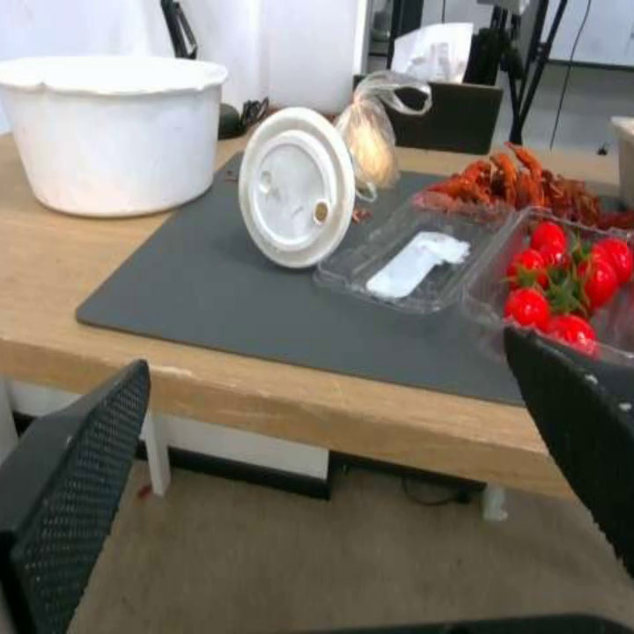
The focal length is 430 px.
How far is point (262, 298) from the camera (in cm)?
30.8
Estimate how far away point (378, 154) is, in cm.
49.5
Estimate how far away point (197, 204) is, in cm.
44.8
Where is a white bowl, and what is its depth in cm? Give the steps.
Pixel: (117, 133)
Endpoints: (14, 136), (217, 136)
Apparent size = 217 - 14 = 203 px
True size ≈ 18.6 cm
Distance from the camera = focal length × true size / apparent size = 430 × 18.6 / 203 = 39.4 cm
